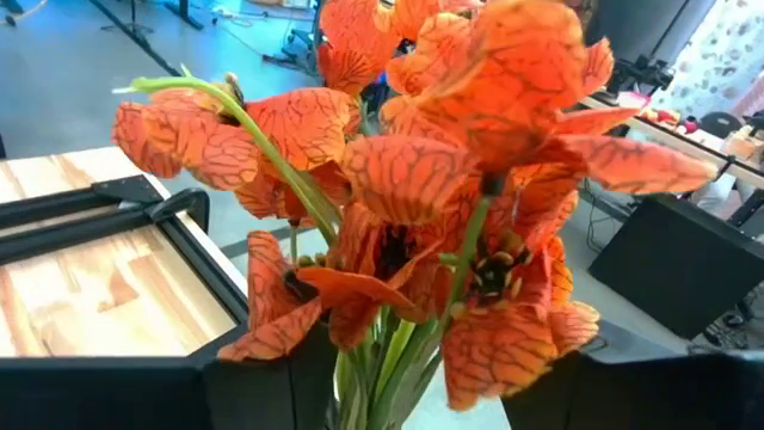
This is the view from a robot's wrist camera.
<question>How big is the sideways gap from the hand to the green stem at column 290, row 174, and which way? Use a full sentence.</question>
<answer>To line the gripper up with the green stem at column 290, row 174, it needs to move 3.1 centimetres left.</answer>
